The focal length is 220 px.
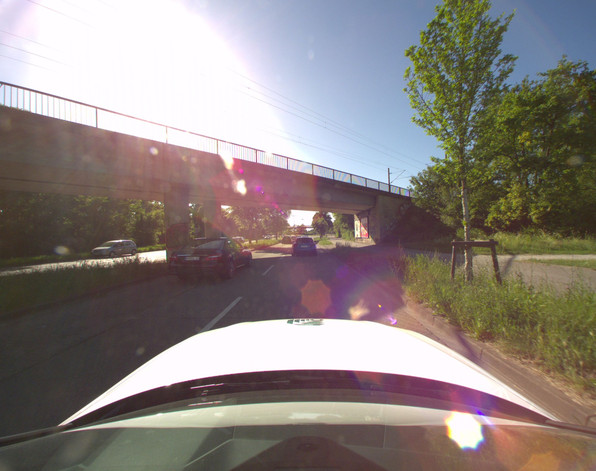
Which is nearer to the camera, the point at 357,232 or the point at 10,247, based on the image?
the point at 10,247

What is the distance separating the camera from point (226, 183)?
46.1 feet

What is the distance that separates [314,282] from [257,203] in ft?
50.2

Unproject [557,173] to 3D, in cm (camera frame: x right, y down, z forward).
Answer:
(1335, -313, 1167)

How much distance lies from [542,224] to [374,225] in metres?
14.2

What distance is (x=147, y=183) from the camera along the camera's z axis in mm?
12210

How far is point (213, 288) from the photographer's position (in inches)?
259

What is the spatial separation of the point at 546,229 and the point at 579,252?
3.94 meters

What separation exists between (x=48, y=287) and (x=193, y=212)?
56.3m

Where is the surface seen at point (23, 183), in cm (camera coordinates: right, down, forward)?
(-1447, -258, 1158)

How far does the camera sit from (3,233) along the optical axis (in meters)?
20.7

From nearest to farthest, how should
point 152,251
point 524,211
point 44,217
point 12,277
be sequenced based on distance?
point 12,277
point 524,211
point 44,217
point 152,251

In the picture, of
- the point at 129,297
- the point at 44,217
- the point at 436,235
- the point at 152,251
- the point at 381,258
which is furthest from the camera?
the point at 152,251

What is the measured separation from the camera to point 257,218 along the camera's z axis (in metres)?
33.5

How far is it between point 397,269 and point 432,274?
225 centimetres

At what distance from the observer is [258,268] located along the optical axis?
33.9 feet

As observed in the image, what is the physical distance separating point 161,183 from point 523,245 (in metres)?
19.2

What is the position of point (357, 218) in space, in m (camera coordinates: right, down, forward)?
(8.61, -2.35, 34.47)

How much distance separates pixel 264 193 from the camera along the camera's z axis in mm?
16223

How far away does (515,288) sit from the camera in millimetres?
3631

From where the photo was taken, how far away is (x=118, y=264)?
844cm

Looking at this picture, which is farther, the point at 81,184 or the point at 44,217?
the point at 44,217

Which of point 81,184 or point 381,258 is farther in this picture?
point 81,184
